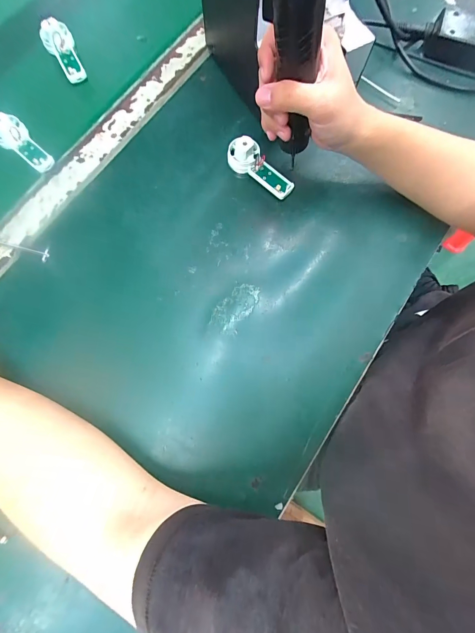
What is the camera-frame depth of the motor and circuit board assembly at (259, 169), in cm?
36.7
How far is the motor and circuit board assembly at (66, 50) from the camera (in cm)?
40.8
